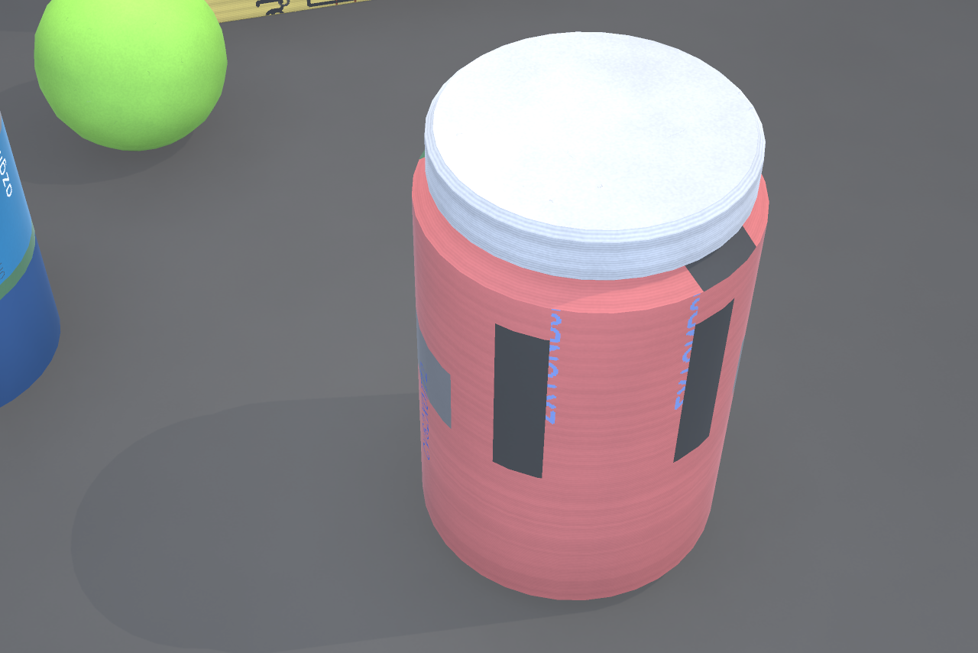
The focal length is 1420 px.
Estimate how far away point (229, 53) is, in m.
0.597
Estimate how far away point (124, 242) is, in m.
0.513
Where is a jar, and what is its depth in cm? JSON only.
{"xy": [581, 306], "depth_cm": 31.9}
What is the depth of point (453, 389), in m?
0.360
